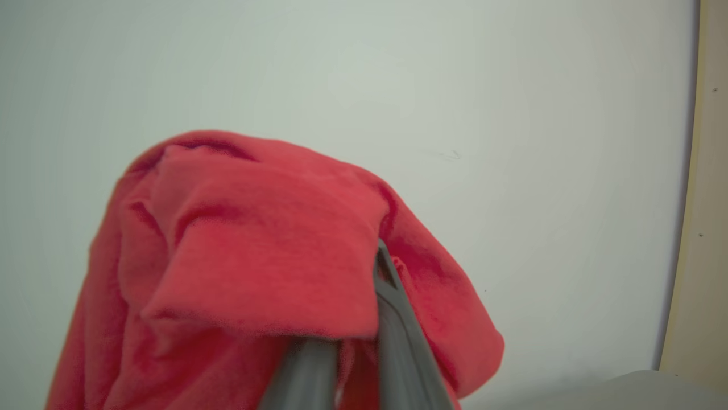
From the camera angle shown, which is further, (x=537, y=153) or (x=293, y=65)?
(x=537, y=153)

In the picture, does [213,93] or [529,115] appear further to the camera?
[529,115]

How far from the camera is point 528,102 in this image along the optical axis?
0.552 m

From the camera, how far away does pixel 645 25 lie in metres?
0.602

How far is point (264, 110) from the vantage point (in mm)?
431

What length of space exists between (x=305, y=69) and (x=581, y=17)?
59.0 centimetres

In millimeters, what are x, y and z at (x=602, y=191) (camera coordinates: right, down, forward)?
(561, -81, 630)

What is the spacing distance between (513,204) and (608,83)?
0.361m

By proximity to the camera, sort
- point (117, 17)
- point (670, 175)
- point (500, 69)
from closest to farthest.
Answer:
point (117, 17) → point (500, 69) → point (670, 175)

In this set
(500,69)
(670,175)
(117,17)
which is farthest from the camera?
(670,175)

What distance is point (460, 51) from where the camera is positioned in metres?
0.508

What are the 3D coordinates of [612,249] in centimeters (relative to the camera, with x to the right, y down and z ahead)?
(61.5, 5.6, 66.1)

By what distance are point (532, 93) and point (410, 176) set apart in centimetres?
31.6

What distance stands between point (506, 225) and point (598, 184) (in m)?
0.271

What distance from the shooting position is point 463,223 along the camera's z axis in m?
0.549

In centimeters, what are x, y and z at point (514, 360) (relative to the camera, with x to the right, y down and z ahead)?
(33.5, 29.5, 60.2)

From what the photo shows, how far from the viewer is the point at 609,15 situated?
0.570 meters

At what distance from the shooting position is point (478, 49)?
20.25 inches

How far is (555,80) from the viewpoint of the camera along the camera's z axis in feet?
1.837

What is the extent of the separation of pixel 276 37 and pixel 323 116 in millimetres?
135

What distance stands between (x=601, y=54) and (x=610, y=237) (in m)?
0.417

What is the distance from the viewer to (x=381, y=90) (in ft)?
1.569

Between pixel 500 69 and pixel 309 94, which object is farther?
pixel 500 69
